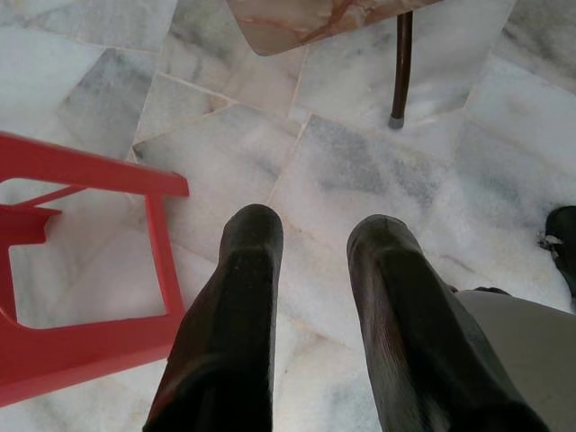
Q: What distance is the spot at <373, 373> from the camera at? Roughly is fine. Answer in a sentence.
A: In camera coordinates, the spot at <373, 373> has a depth of 8 cm.
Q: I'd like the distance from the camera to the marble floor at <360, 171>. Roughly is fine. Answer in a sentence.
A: Measured from the camera, the marble floor at <360, 171> is 65 cm away.
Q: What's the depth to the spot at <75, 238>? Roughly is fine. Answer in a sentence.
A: In camera coordinates, the spot at <75, 238> has a depth of 75 cm.
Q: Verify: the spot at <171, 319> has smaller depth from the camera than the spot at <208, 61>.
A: yep
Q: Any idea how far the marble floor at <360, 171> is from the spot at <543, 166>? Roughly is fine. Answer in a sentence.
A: The distance of the marble floor at <360, 171> from the spot at <543, 166> is about 30 cm.
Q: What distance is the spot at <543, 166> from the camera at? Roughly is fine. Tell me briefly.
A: The scene depth at the spot at <543, 166> is 60 cm.
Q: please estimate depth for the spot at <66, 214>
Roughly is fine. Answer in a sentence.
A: From where the picture was taken, the spot at <66, 214> is about 76 cm away.
